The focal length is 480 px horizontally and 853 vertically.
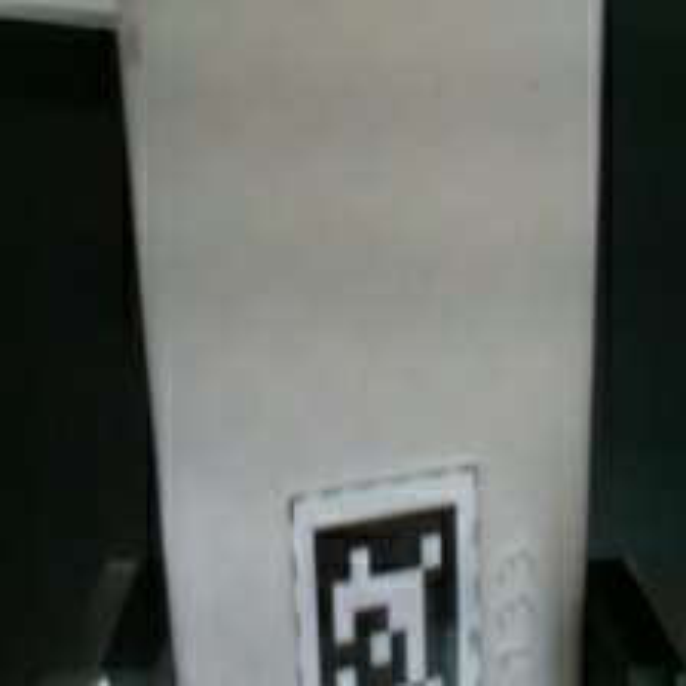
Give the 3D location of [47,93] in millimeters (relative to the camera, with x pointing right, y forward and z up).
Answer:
(-119, 191, 54)

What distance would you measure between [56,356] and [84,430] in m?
0.021

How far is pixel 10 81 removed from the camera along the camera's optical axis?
18.8 cm

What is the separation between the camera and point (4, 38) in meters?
0.186

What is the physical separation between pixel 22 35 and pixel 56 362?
74 millimetres

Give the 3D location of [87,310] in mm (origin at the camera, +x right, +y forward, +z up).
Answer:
(-109, 204, 6)

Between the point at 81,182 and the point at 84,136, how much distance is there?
0.010 meters

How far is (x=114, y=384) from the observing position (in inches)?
8.24

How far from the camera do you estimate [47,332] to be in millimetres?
202

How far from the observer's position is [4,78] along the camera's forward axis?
0.188 metres

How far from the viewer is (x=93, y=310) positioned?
0.204m

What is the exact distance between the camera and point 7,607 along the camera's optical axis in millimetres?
213

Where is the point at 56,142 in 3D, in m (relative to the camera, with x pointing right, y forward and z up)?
(-0.116, 0.194, 0.044)

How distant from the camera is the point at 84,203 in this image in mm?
199

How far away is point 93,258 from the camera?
0.202 meters
